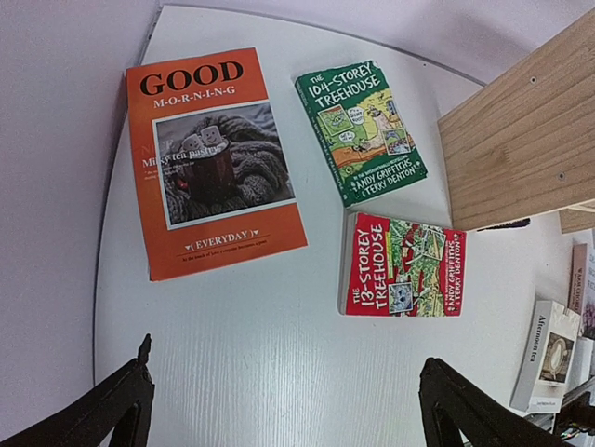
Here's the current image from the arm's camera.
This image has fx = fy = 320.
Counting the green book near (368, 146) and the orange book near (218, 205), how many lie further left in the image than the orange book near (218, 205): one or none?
none
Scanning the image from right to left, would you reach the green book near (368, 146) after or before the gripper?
before
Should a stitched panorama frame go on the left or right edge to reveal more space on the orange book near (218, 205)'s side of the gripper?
left
